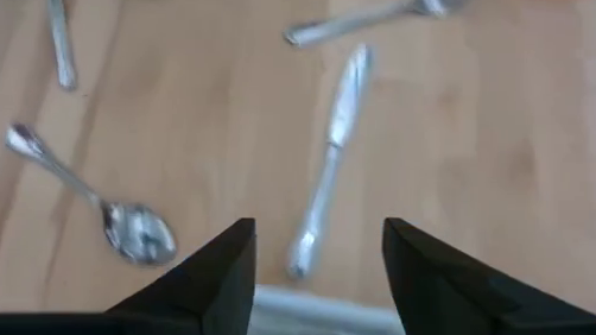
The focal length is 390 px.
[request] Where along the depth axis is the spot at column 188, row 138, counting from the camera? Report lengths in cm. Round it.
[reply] 32
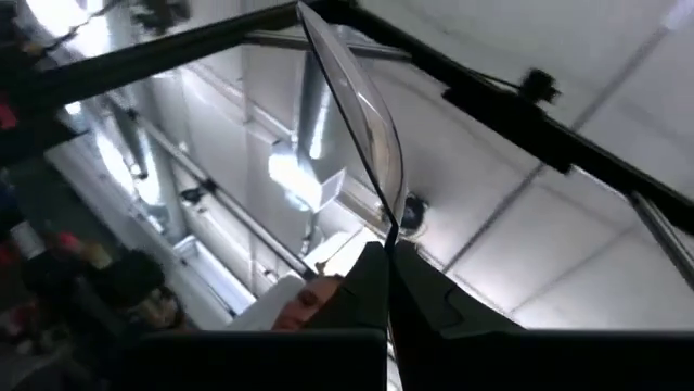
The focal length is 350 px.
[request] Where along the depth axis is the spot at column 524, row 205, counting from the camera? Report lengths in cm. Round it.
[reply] 210
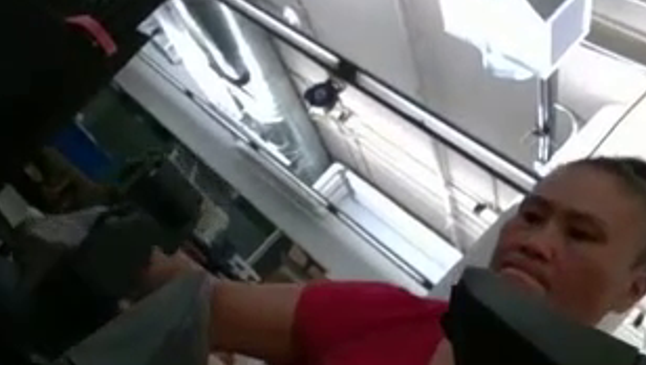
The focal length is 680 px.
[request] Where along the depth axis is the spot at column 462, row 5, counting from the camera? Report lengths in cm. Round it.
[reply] 288
